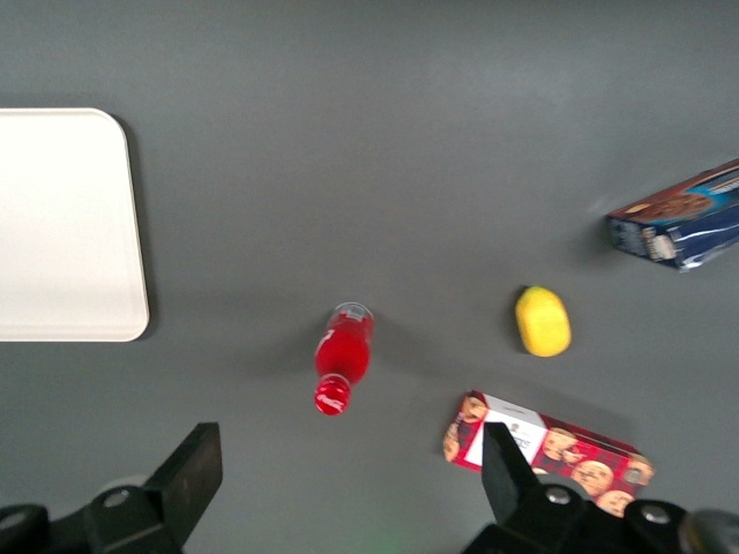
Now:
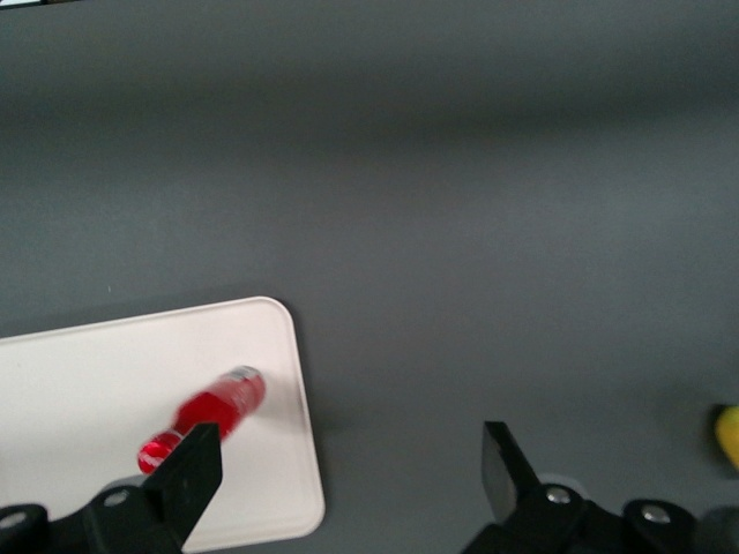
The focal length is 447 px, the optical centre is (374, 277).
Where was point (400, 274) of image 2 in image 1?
[238, 108]
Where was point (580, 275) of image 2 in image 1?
[417, 139]
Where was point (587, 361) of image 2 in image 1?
[409, 226]
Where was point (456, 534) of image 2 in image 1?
[267, 363]
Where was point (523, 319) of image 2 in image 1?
[354, 174]
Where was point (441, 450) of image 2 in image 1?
[261, 287]
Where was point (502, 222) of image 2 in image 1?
[348, 69]
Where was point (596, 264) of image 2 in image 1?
[435, 131]
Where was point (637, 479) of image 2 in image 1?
[437, 341]
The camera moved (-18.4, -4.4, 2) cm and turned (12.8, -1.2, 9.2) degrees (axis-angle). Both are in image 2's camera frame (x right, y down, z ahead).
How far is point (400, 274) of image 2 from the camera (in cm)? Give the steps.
In image 1: (238, 108)
Lens distortion: small
Corrected for the turn = (238, 108) rotated by (-12.8, 1.2, -9.2) degrees = (239, 237)
Parallax in x = 239 - 400 = -161 px
Pixels from centre = 239 - 374 = -135 px
Depth = (focal length · move right - pixels from centre · move ahead) / parallax = (447 · (-18.4) - (-135) · 2) / (-161) = (-8224.8 - (-270)) / (-161) = -7954.8 / (-161) = 49.4 cm
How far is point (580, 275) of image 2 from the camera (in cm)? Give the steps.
In image 1: (417, 139)
Lens distortion: small
Corrected for the turn = (417, 139) rotated by (-12.8, 1.2, -9.2) degrees = (411, 237)
Parallax in x = 411 - 580 = -169 px
Pixels from centre = 411 - 374 = 37 px
Depth = (focal length · move right - pixels from centre · move ahead) / parallax = (447 · (-18.4) - 37 · 2) / (-169) = (-8224.8 - 74) / (-169) = -8298.8 / (-169) = 49.1 cm
